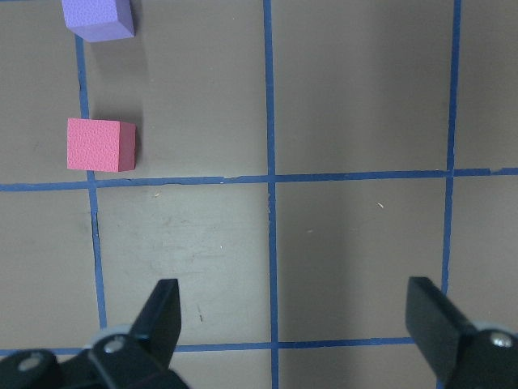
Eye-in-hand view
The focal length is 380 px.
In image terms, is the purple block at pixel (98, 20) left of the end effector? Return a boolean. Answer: true
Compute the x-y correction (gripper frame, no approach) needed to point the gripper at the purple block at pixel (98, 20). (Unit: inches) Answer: The in-plane displacement from the gripper axis to the purple block at pixel (98, 20) amounts to 8.0 in to the left and 6.8 in up.
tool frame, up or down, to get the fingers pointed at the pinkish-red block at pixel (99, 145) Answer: In the tool frame, the vertical direction toward the pinkish-red block at pixel (99, 145) is up.
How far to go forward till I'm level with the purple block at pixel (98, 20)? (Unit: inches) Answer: Along where the gripper points, the separation between its tips and the purple block at pixel (98, 20) is 11.6 in.
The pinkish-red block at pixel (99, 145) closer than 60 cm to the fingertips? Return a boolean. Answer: true
